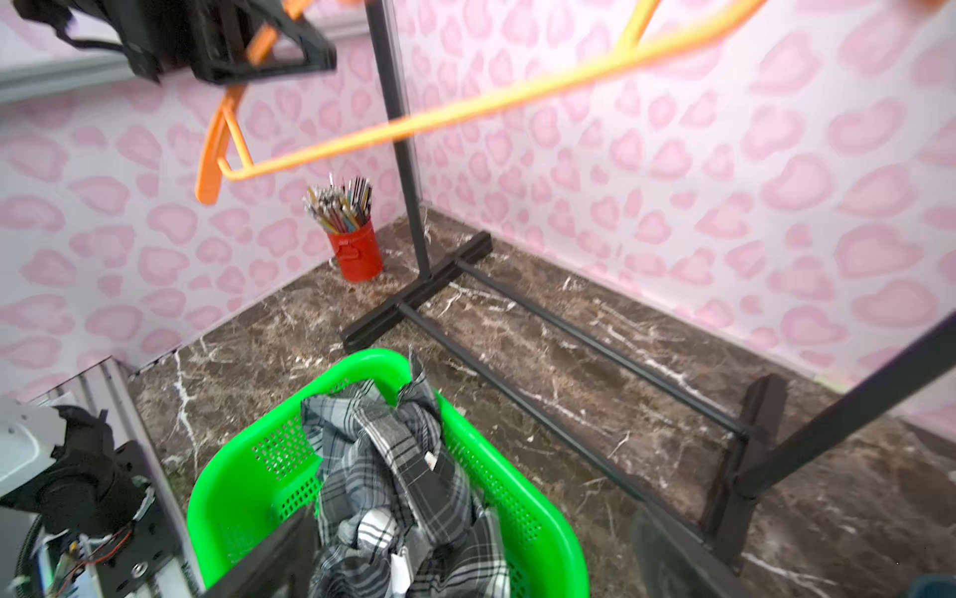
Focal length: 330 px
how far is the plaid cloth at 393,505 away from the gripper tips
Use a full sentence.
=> The distance from the fingertips to the plaid cloth at 393,505 is 24.3 cm.
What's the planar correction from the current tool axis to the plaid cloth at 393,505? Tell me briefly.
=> Move the gripper 7.3 cm left and 19.5 cm down.
